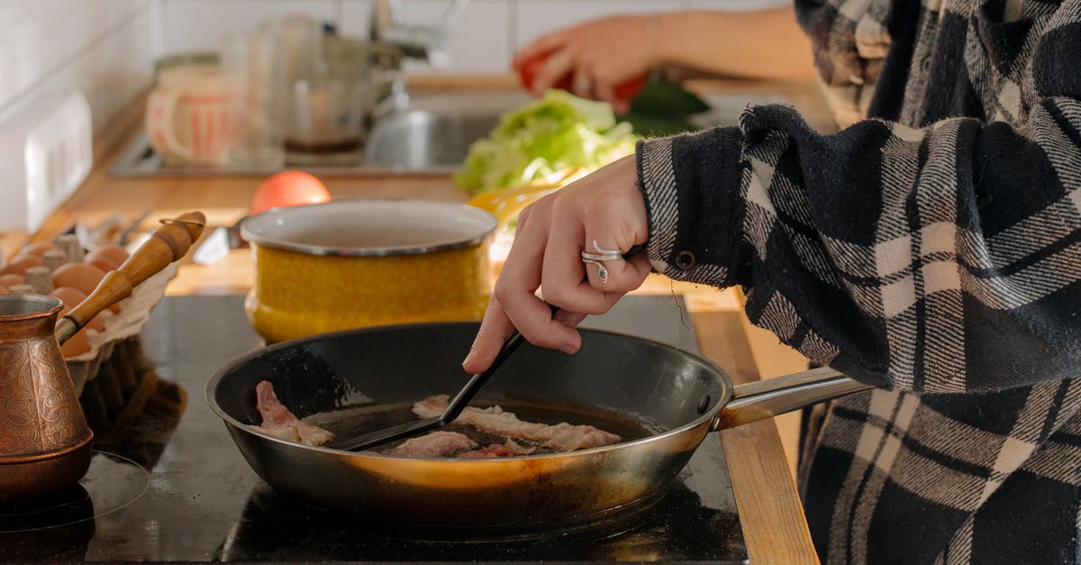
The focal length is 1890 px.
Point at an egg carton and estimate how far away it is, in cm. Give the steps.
Position in the image: (119, 327)
Edges: (71, 381), (175, 263)
Span in the image = sqrt((175 - 71)^2 + (381 - 263)^2) = 157 px
Actual span: about 10.4 cm
Depth = focal length * actual span / span in the image = 1890 * 10.4 / 157 = 125.2 cm
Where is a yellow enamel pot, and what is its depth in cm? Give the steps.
Position in the image: (366, 264)
Edges: (255, 275), (486, 253)
Span in the image = sqrt((486 - 255)^2 + (275 - 253)^2) = 232 px
Actual span: about 15.9 cm
Depth = focal length * actual span / span in the image = 1890 * 15.9 / 232 = 129.5 cm
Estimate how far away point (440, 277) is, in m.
1.290
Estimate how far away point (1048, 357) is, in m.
1.036
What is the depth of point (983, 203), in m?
1.029
